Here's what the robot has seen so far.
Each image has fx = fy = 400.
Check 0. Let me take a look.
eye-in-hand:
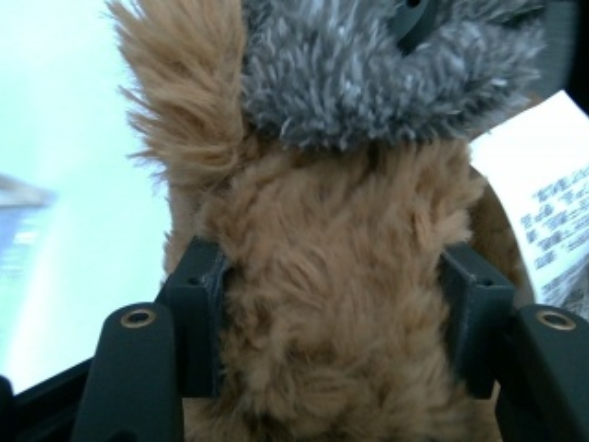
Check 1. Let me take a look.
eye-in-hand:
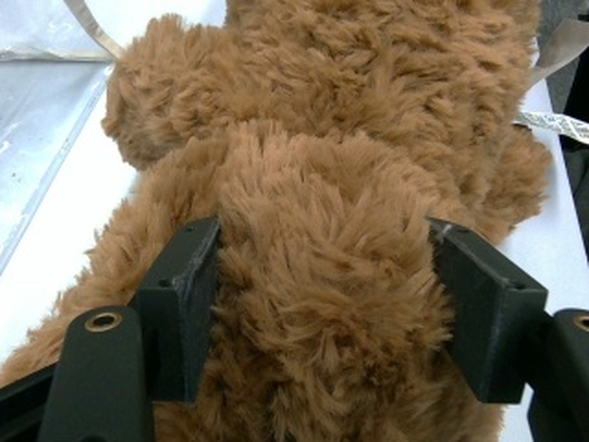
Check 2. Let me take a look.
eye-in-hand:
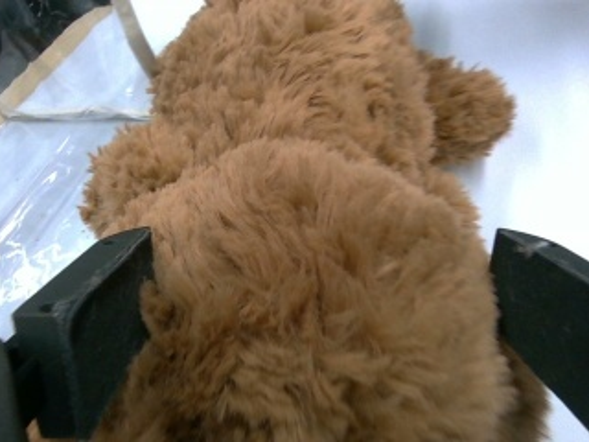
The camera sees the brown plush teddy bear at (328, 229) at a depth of 3.6 inches.
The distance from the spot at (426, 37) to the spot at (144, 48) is 8.7 inches.
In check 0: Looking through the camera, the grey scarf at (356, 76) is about 3.2 inches away.
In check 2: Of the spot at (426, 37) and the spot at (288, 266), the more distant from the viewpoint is the spot at (426, 37).
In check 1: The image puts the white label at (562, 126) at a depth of 9.0 inches.
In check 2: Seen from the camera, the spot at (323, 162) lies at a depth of 3.9 inches.
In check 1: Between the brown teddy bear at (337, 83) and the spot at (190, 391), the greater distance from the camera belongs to the brown teddy bear at (337, 83).
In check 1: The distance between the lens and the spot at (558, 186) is 8.6 inches.
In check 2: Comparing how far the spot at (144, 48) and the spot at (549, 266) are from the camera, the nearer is the spot at (549, 266).
